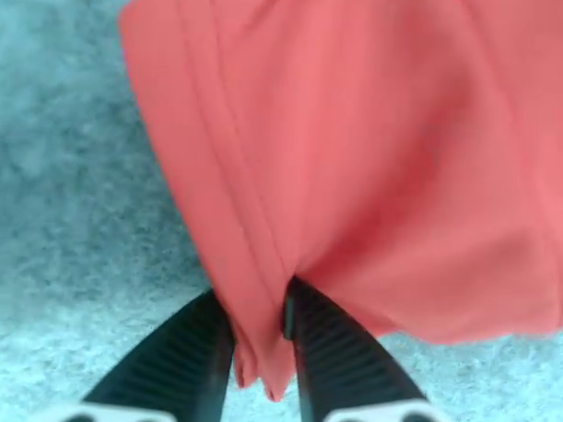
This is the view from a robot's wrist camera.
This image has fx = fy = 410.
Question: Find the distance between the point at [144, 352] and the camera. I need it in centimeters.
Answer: 9.0 cm

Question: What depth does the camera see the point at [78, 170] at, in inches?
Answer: 3.7 in

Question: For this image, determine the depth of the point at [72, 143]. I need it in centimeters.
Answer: 9.2 cm

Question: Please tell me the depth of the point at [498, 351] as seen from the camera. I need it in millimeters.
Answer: 148 mm

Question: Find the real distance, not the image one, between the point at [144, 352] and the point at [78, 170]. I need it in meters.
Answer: 0.043 m

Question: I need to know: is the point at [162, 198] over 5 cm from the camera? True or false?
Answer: true

